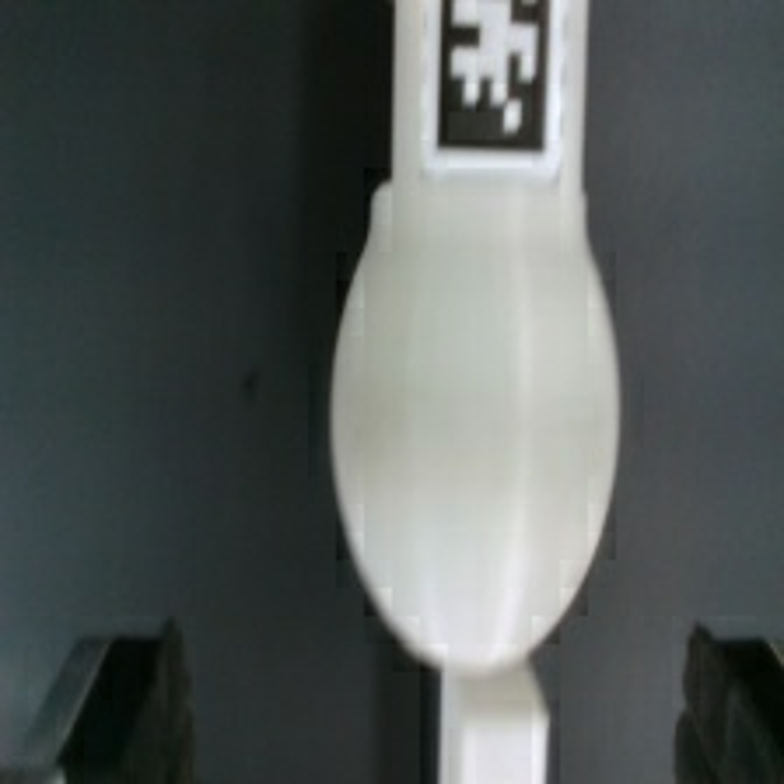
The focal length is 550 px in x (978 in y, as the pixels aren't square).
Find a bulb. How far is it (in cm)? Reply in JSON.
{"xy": [474, 372], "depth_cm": 10.0}
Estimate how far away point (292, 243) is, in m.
0.14
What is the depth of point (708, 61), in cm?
14.7
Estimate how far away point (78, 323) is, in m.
0.14
